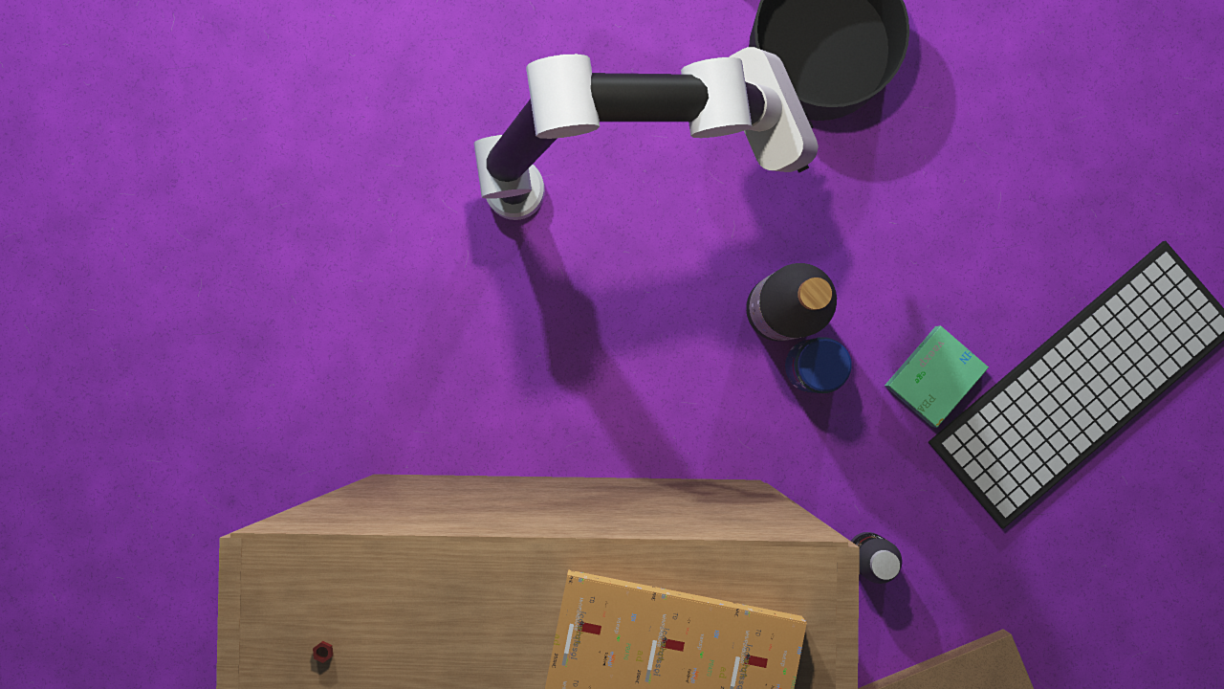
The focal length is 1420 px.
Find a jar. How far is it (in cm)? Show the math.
Pixel: (819, 365)
Endpoints: (785, 365), (851, 365)
Size in the image = 851 - 785 = 66 px
Actual size ~ 7.5 cm
Distance from the camera = focal length * actual size / size in the image = 1420 * 7.5 / 66 = 161.4 cm
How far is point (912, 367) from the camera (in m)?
1.609
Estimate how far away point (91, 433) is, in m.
1.636
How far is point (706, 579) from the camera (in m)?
1.022
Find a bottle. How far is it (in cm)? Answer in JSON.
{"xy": [877, 558], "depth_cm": 152.3}
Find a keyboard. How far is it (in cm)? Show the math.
Pixel: (1082, 385)
Endpoints: (965, 486), (1201, 283)
Size in the image = sqrt((1201 - 965)**2 + (486 - 283)**2) = 311 px
Actual size ~ 35.7 cm
Distance from the camera = focal length * actual size / size in the image = 1420 * 35.7 / 311 = 163.0 cm
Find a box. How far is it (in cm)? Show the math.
Pixel: (936, 376)
Endpoints: (909, 407), (962, 346)
Size in the image = sqrt((962 - 909)**2 + (407 - 346)**2) = 81 px
Actual size ~ 9.3 cm
Distance from the camera = focal length * actual size / size in the image = 1420 * 9.3 / 81 = 163.0 cm
